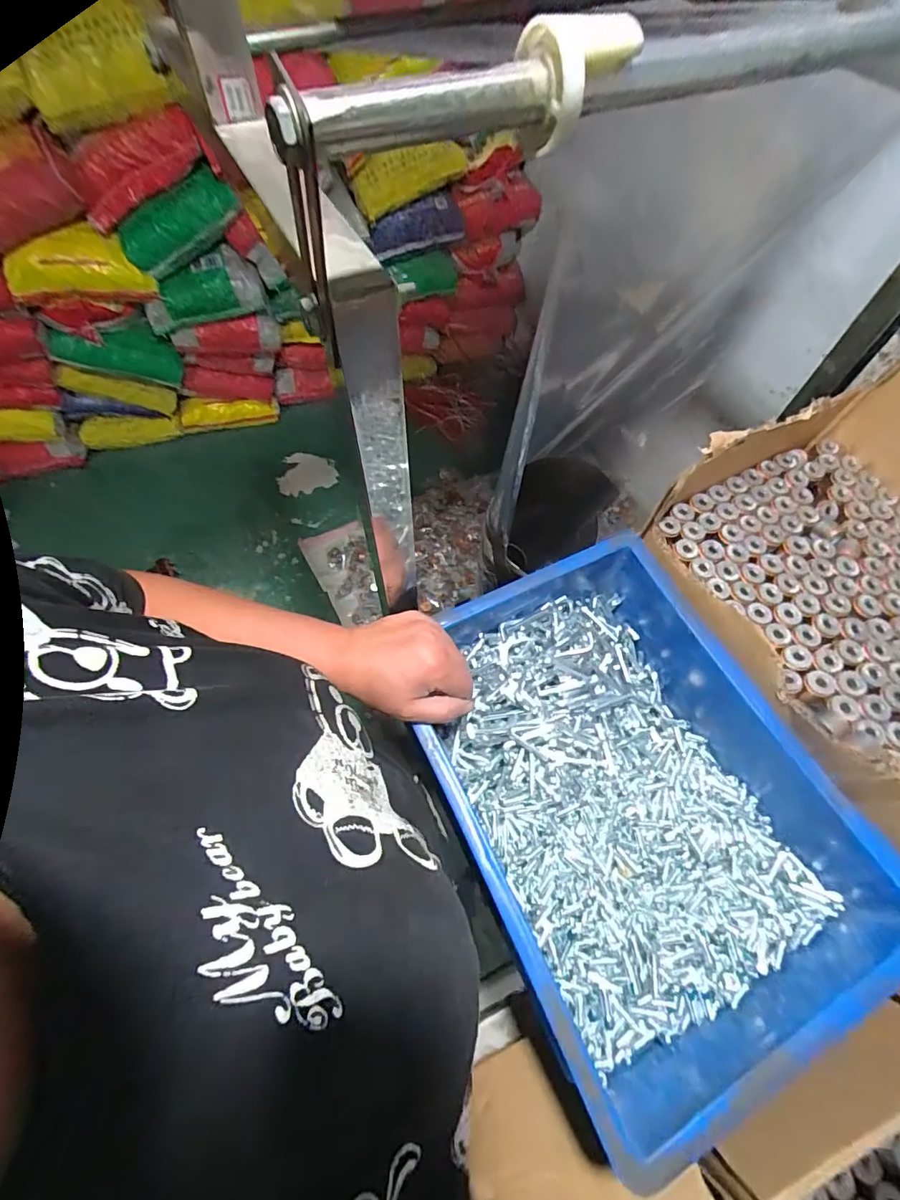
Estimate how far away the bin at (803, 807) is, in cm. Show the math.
Edges: (553, 564), (787, 1083)
Physical size ≈ 52.8 cm
Size in pixels = √((787 − 553)² + (1083 − 564)²) = 569 px
Focal length ≈ 480 px
Distance from the camera = focal length × physical size ÷ size in pixels = 480 × 52.8 ÷ 569 = 44.5 cm
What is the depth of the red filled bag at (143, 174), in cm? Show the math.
Edges: (86, 207), (196, 127)
Physical size ≈ 35.9 cm
Size in pixels = √((196 − 86)² + (207 − 127)²) = 136 px
Distance from the camera = focal length × physical size ÷ size in pixels = 480 × 35.9 ÷ 136 = 126.7 cm
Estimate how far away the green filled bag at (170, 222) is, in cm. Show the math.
Edges: (127, 260), (231, 190)
Physical size ≈ 35.8 cm
Size in pixels = √((231 − 127)² + (260 − 190)²) = 125 px
Distance from the camera = focal length × physical size ÷ size in pixels = 480 × 35.8 ÷ 125 = 137.5 cm
